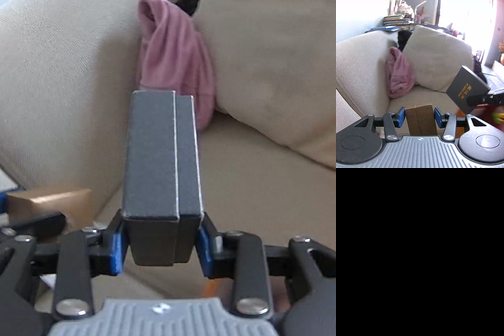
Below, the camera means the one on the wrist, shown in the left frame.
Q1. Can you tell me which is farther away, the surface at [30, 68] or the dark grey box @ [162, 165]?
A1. surface at [30, 68]

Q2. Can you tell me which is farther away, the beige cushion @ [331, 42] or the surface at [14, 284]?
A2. beige cushion @ [331, 42]

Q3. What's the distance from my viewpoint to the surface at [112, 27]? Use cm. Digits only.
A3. 41.6

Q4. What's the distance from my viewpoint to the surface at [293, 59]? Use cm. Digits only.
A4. 33.6

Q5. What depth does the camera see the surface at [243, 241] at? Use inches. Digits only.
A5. 3.7

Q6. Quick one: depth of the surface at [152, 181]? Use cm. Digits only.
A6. 11.1

